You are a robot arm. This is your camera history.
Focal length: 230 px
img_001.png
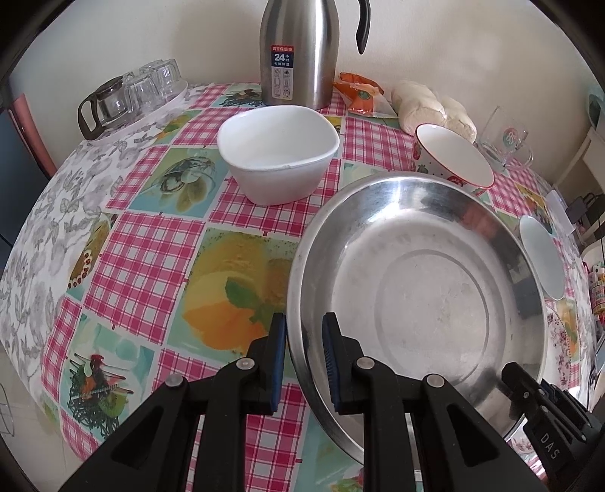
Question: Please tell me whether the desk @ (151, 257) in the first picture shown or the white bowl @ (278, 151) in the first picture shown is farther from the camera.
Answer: The white bowl.

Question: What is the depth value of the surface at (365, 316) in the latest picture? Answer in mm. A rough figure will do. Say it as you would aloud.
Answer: One hundred forty-nine millimetres.

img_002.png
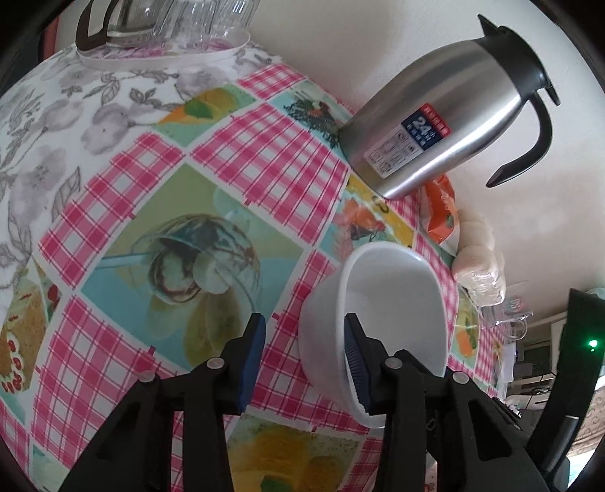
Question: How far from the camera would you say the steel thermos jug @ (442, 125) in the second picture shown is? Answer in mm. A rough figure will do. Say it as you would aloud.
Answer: One hundred sixty millimetres.

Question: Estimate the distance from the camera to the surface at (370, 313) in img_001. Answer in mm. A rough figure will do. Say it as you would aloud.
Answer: One hundred fifty millimetres.

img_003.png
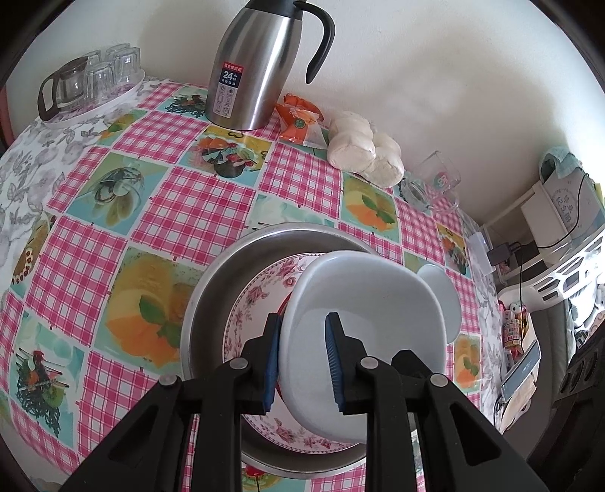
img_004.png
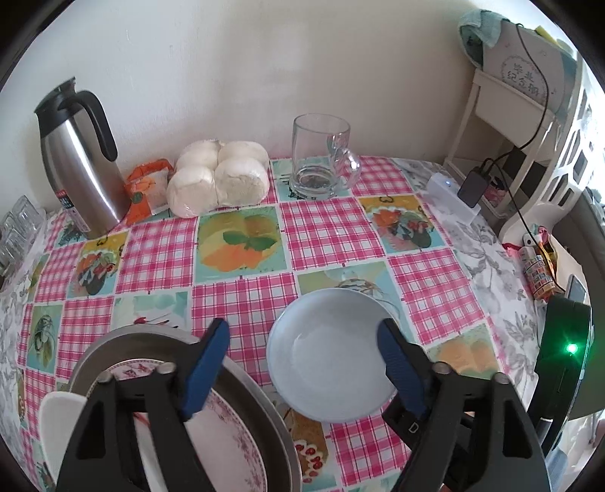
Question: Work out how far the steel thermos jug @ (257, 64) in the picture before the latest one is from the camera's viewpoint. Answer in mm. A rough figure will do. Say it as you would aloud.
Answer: Two hundred forty millimetres.

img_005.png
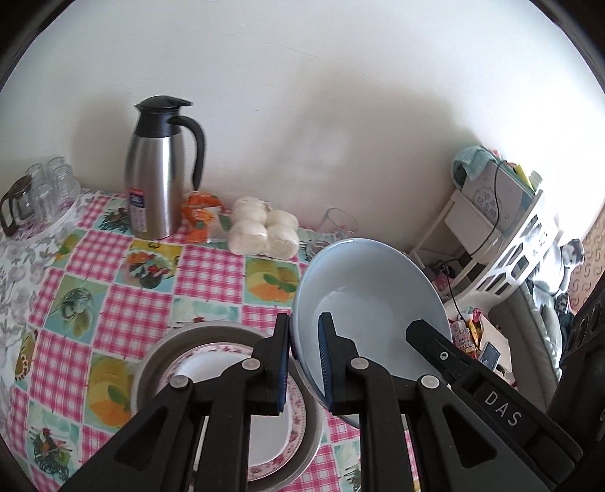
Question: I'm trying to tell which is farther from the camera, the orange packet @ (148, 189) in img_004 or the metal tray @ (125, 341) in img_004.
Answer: The orange packet.

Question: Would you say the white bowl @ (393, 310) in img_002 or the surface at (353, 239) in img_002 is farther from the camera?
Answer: The surface at (353, 239) in img_002.

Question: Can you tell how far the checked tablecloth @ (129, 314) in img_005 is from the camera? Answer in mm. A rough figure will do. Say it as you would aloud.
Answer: Two hundred ninety millimetres.

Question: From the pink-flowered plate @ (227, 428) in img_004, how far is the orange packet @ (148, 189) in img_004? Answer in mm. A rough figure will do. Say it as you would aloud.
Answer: Three hundred thirty-nine millimetres.

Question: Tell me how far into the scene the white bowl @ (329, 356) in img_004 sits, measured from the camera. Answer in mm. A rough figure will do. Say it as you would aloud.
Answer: One hundred ninety-five millimetres.

